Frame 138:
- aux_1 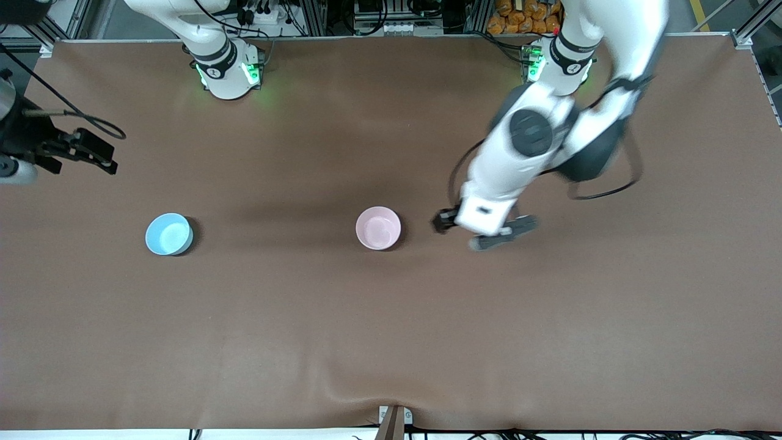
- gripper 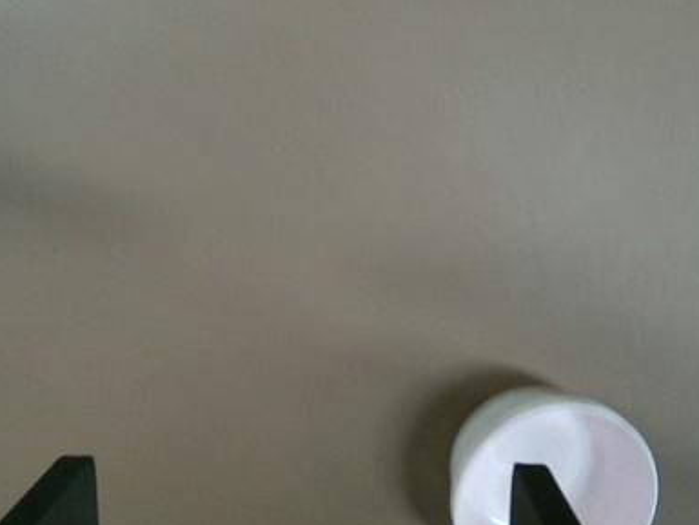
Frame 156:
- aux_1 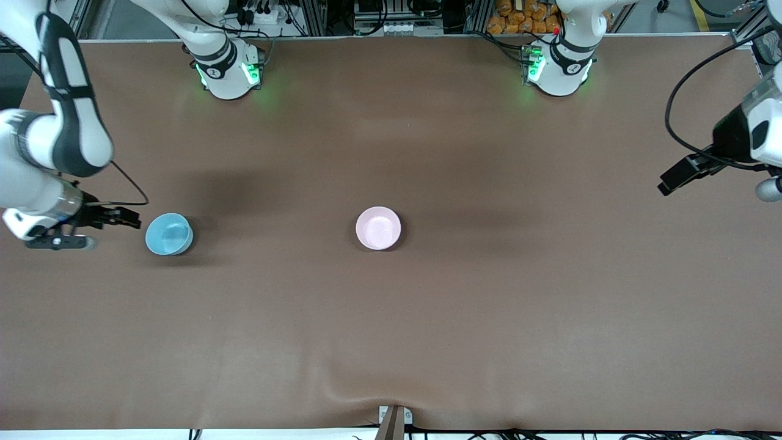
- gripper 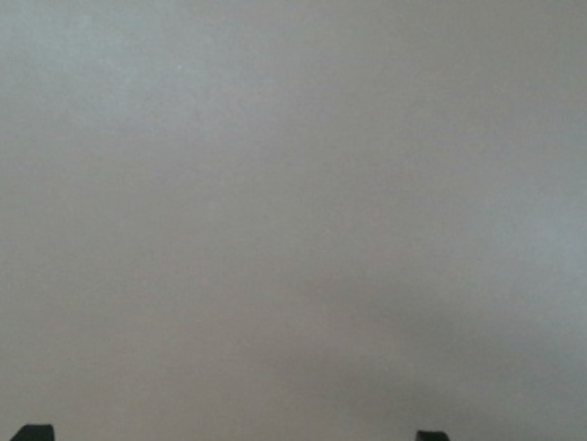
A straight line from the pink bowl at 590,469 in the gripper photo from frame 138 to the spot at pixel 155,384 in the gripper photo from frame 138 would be 25.7 centimeters long.
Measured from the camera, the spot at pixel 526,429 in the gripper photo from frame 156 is 60.8 centimeters away.
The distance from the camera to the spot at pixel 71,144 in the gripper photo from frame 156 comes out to 57.9 centimeters.
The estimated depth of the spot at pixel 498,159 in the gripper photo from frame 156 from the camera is 59.0 centimeters.
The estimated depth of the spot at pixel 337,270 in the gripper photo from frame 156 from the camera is 59.4 centimeters.
